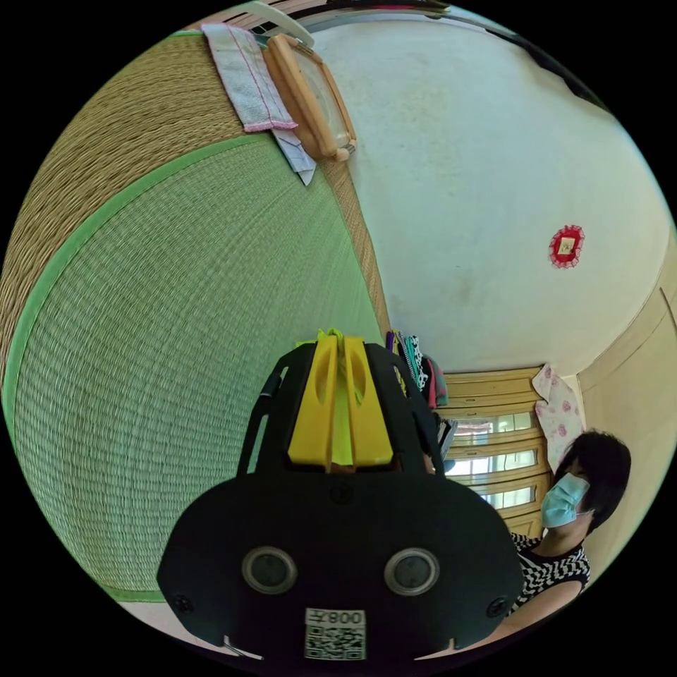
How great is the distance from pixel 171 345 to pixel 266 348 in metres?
0.121

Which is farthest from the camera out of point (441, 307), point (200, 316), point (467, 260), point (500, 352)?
point (500, 352)

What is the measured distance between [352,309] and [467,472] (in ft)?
6.219

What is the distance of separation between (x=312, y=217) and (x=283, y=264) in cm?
16.6

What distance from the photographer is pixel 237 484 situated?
0.153 ft

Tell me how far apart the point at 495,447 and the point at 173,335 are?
2250 millimetres

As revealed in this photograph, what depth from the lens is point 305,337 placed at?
32.2cm

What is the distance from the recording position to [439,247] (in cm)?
82.7

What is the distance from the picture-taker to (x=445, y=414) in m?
1.692

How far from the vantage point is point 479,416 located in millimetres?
1556

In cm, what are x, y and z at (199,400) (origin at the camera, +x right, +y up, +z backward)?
(-12.1, -4.9, -14.1)

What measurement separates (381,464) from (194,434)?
15.7 cm

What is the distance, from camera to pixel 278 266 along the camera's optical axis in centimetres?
26.2

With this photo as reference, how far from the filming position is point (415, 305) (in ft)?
3.962

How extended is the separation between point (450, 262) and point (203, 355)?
1089mm

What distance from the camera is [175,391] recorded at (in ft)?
0.395

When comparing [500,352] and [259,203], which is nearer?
[259,203]

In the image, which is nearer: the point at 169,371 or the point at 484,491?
the point at 169,371

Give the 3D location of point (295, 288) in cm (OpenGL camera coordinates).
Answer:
(-7.2, 8.6, -30.3)

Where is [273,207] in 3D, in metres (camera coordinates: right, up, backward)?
(-0.100, 0.200, -0.243)

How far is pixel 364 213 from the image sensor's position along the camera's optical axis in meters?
0.757

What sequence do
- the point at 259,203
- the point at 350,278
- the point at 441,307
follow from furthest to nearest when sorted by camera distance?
the point at 441,307, the point at 350,278, the point at 259,203

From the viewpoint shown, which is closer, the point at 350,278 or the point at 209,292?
the point at 209,292
